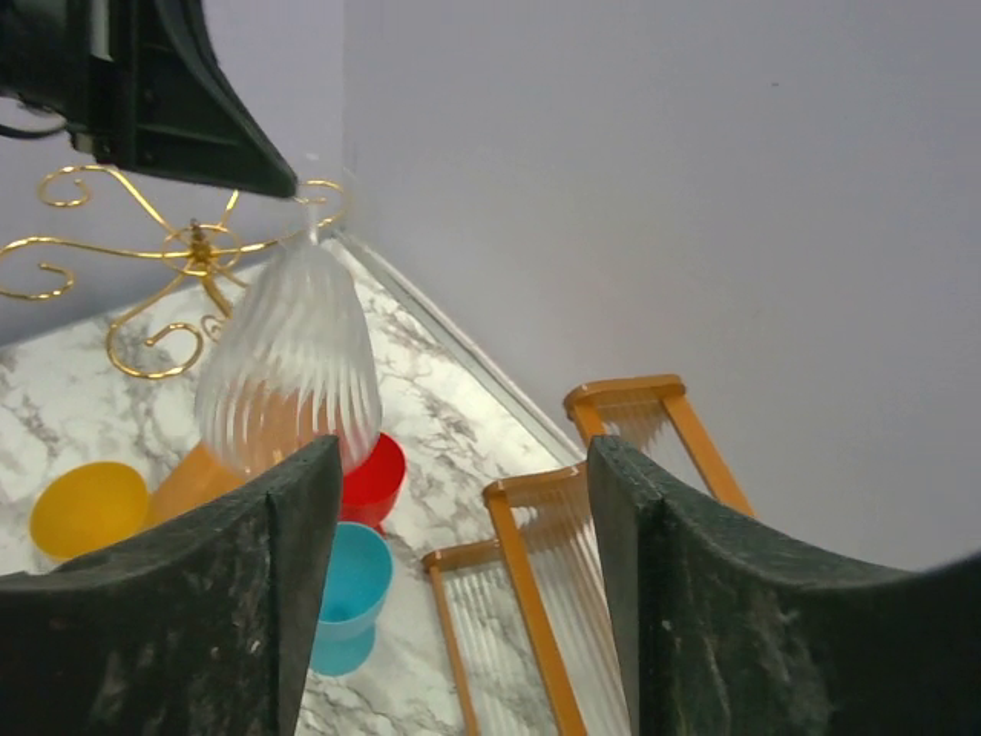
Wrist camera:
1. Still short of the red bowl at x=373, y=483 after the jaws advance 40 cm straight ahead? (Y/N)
N.
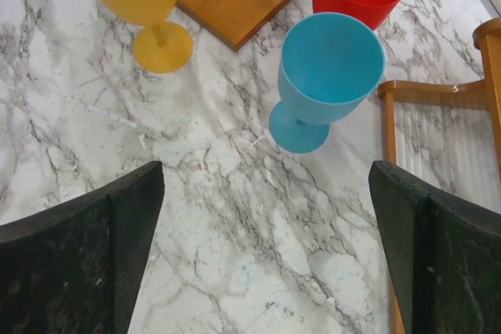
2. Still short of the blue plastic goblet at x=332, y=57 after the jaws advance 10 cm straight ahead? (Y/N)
Y.
